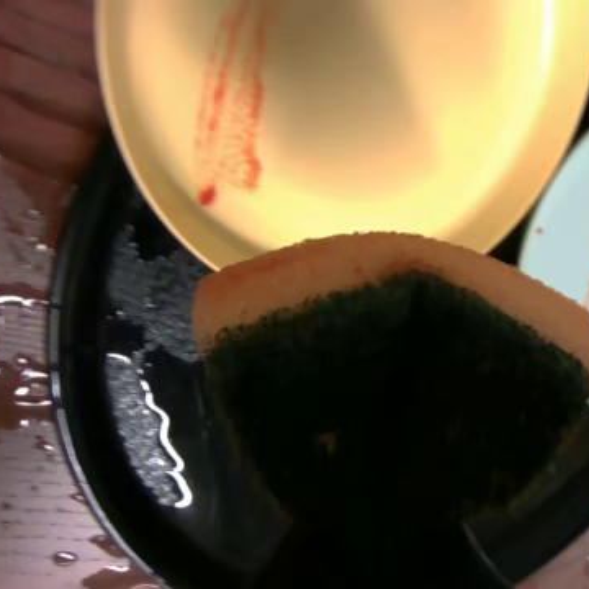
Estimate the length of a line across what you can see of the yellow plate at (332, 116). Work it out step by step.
Physical size ≈ 17.5 cm
Edge pixels: (116, 134), (571, 134)
Size in pixels = 571 − 116 = 455 px
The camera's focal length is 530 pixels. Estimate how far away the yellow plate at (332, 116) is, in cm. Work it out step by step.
Distance from the camera = focal length × physical size / size in pixels = 530 × 17.5 / 455 = 20.4 cm
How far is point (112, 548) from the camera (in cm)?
24.7
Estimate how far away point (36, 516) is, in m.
0.228
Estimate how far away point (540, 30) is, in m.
0.214
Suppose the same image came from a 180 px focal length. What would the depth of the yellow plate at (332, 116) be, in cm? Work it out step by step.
Distance from the camera = focal length × physical size / size in pixels = 180 × 17.5 / 455 = 6.9 cm
